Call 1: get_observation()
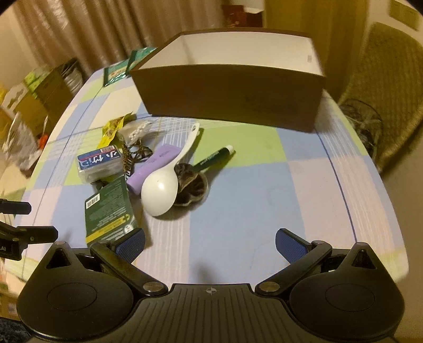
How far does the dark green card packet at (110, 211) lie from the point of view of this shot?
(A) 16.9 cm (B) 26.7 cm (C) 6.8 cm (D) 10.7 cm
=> (B)
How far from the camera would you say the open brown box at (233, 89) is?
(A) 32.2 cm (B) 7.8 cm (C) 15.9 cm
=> (A)
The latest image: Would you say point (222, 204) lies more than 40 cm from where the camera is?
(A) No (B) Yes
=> (A)
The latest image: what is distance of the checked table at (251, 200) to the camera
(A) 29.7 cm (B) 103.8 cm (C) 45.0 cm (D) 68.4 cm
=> (A)
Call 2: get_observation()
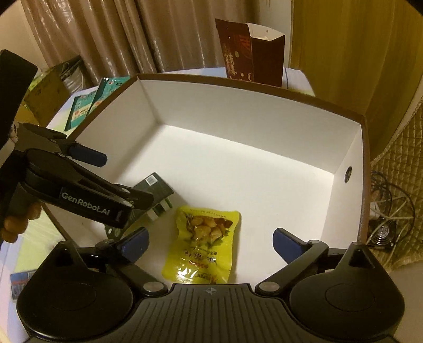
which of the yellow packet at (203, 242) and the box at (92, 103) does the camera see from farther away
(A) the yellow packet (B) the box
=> (B)
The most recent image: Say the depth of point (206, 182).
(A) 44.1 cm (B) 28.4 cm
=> (B)
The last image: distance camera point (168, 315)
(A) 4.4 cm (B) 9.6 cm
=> (A)
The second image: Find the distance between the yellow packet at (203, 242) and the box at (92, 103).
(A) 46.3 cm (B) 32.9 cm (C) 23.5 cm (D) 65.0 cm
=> (A)
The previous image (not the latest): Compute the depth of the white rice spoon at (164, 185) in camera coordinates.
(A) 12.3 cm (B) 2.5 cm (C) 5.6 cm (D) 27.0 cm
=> (D)
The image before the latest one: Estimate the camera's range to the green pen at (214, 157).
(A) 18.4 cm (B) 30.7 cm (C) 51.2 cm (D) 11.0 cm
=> (B)
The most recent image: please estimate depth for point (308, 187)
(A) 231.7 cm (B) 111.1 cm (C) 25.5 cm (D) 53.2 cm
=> (C)
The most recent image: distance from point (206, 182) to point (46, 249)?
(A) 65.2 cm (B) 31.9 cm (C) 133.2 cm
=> (B)
